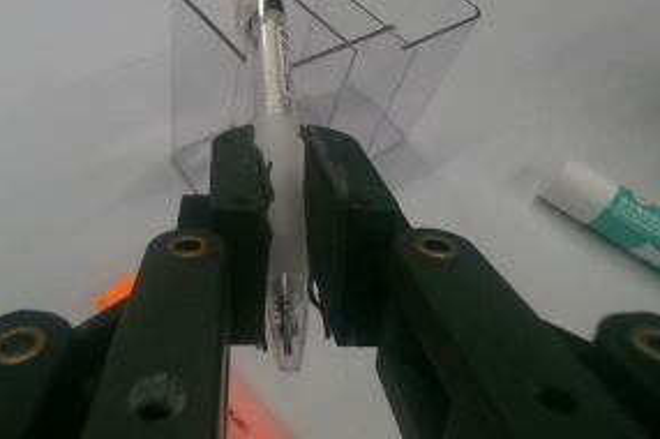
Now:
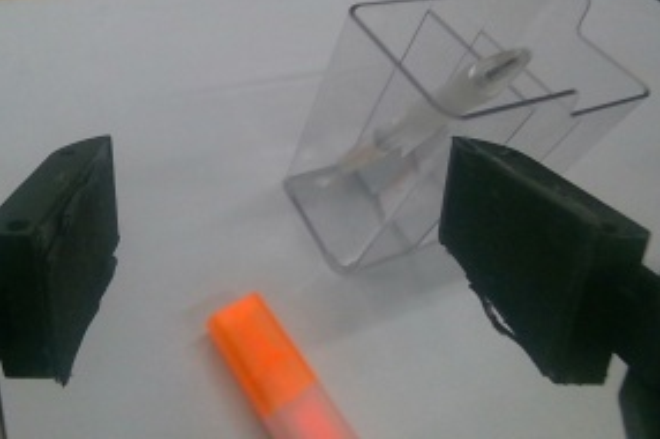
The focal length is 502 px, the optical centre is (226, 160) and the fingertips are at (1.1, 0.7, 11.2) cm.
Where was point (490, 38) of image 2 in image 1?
out of view
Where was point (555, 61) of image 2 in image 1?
out of view
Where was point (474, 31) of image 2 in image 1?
out of view
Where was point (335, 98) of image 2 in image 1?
[186, 71]
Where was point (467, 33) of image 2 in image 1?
out of view
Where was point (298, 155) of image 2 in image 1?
[176, 130]
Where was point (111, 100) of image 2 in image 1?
out of view
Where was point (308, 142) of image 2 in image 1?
[179, 116]
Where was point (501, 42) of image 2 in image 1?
out of view
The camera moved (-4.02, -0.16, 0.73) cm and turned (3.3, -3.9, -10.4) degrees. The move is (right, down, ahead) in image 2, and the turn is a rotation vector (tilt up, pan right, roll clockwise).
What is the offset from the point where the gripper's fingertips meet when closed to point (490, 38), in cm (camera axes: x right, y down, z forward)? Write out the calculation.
In image 1: out of view, so can't triangulate
Estimated depth ≈ 22.6 cm
Right of the camera ≈ 12.0 cm
Down from the camera ≈ -5.6 cm
From the fingertips = (right, down, depth) − fingertips = (12.0, -5.6, 22.6) − (1.1, 0.7, 11.2) = (10.9, -6.3, 11.4) cm
Would closing now pinch that exact spot? no
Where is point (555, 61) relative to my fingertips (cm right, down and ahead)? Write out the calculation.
In image 1: out of view, so can't triangulate
Estimated depth ≈ 23.6 cm
Right of the camera ≈ 15.7 cm
Down from the camera ≈ -4.7 cm
From the fingertips = (right, down, depth) − fingertips = (15.7, -4.7, 23.6) − (1.1, 0.7, 11.2) = (14.6, -5.4, 12.4) cm
Would closing now pinch that exact spot? no
